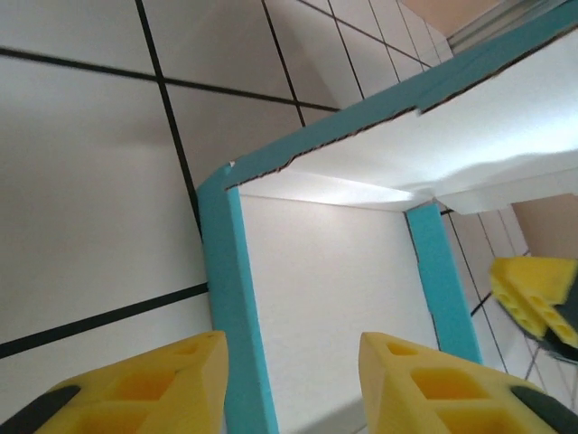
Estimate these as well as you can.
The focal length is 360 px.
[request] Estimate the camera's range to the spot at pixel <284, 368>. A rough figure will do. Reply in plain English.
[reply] The image puts the spot at pixel <284, 368> at a depth of 17 centimetres.
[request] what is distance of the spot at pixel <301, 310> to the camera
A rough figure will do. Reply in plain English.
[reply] The estimated depth of the spot at pixel <301, 310> from the camera is 19 centimetres.
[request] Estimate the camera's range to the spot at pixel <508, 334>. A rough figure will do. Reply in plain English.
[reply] The spot at pixel <508, 334> is at a depth of 39 centimetres.
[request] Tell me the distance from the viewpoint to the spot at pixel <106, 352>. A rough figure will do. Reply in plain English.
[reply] The spot at pixel <106, 352> has a depth from the camera of 12 centimetres.
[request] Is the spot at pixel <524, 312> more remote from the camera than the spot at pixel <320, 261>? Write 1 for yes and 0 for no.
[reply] 1
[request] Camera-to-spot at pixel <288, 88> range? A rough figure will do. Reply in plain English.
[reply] The image puts the spot at pixel <288, 88> at a depth of 24 centimetres.
